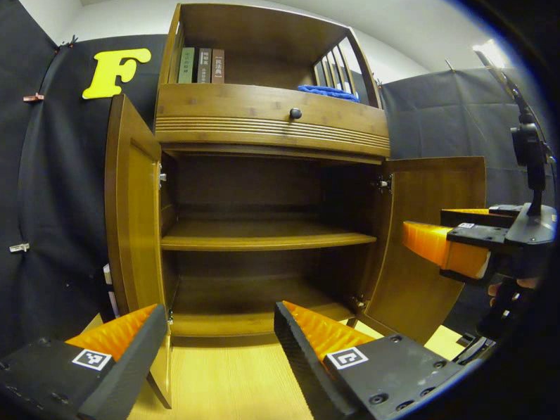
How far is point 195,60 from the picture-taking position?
547 mm

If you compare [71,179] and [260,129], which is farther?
[71,179]

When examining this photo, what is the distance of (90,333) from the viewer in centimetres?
6.8

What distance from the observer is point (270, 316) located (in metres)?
0.618

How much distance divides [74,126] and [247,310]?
101.8 cm

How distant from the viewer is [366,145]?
1.649 ft

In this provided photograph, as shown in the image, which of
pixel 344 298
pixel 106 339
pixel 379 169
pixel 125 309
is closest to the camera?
pixel 106 339

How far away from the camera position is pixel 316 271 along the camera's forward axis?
914mm

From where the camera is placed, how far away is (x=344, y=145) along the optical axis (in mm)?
484

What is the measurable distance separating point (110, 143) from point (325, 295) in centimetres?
80.7

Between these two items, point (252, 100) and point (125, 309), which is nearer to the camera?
point (125, 309)

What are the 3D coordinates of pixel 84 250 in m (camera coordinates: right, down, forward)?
(-0.772, 0.208, 0.640)

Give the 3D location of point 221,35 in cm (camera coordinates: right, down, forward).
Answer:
(-15.2, -72.7, 57.1)

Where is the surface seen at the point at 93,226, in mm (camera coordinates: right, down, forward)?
(-712, 87, 649)

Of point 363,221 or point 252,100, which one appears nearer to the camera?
point 252,100

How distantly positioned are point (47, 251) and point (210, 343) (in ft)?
2.577

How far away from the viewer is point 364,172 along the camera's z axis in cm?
61.9

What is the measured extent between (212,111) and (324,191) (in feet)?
1.871

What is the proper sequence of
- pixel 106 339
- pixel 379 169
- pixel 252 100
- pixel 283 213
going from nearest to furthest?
pixel 106 339 < pixel 252 100 < pixel 379 169 < pixel 283 213

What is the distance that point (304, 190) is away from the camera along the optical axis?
86.4 cm

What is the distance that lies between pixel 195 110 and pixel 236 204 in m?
0.446

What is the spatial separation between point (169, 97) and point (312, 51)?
27.96 inches

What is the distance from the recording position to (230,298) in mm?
703
